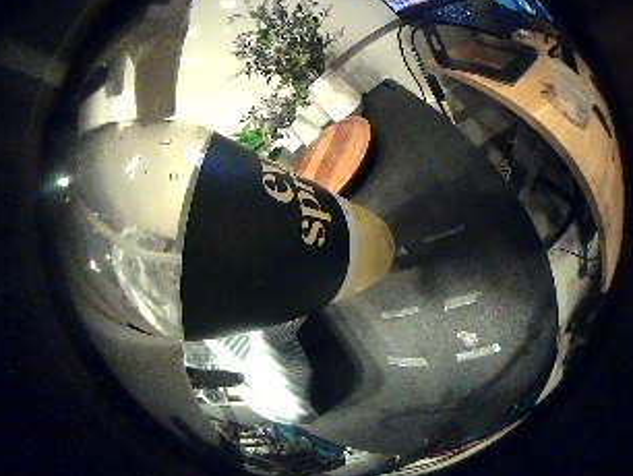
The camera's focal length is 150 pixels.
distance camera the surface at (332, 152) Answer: Along the camera's viewing axis, the surface at (332, 152) is 0.312 meters out.
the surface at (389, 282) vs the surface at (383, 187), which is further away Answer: Looking at the surface at (389, 282) and the surface at (383, 187), the one further back is the surface at (383, 187).
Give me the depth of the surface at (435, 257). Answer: From the viewpoint of this photo, the surface at (435, 257) is 0.148 meters away.
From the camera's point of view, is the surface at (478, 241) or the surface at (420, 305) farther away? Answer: Of the surface at (420, 305) and the surface at (478, 241), the one farther from the camera is the surface at (420, 305).
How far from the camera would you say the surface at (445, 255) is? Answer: The surface at (445, 255) appears at a camera distance of 0.139 meters.
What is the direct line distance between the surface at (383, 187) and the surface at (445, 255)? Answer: Between the surface at (383, 187) and the surface at (445, 255), the distance is 0.143 meters.
